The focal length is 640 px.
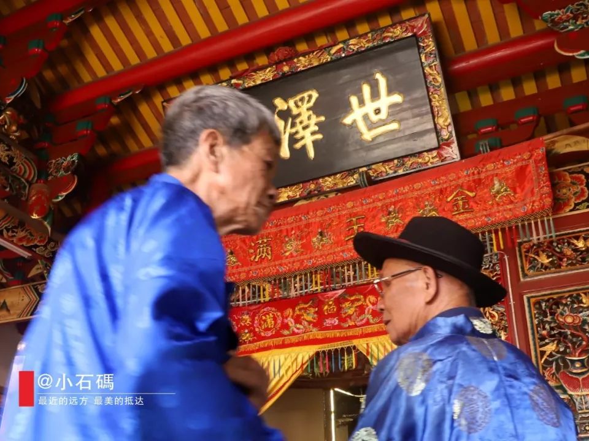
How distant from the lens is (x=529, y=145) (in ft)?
10.1

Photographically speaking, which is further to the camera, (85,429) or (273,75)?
(273,75)

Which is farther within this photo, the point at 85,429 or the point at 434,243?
the point at 434,243

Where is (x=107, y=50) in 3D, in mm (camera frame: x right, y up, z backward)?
(-1229, 1120, -4202)

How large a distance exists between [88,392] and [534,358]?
289cm

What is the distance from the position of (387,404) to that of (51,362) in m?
0.80

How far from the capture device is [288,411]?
5.65m

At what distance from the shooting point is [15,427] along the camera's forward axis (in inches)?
29.1

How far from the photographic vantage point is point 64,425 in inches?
27.2

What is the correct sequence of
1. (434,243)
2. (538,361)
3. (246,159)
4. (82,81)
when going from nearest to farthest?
(246,159) < (434,243) < (538,361) < (82,81)

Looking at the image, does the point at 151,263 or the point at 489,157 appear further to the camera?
the point at 489,157

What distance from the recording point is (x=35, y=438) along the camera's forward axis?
0.71 metres

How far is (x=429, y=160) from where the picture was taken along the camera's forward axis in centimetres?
328

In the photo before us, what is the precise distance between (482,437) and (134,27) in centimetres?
358

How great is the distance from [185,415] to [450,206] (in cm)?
275

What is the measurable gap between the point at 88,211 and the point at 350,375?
248 centimetres

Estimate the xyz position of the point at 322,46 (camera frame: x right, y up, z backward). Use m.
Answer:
(0.15, 0.96, -3.51)

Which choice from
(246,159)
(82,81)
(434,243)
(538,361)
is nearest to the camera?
(246,159)

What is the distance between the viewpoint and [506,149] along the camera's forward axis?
3.15m

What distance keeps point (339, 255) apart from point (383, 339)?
1.66 ft

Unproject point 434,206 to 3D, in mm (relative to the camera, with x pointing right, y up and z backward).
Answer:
(720, 74, -3261)

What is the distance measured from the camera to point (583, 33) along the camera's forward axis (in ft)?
9.25

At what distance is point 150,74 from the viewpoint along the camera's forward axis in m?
4.04
